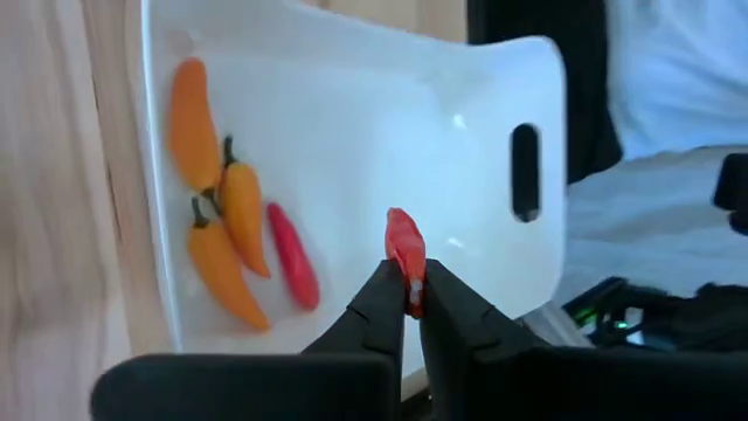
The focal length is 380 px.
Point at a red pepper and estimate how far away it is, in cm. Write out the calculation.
Pixel: (295, 262)
Edge pixels: (276, 203), (311, 309)
Size in the image = √((311 − 276)² + (309 − 203)²) = 112 px
Physical size ≈ 5.6 cm
Depth = focal length × physical size ÷ size in the image = 380 × 5.6 ÷ 112 = 19.0 cm
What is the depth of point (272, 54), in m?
0.18
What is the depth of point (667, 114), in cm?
46.6
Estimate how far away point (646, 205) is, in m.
1.50
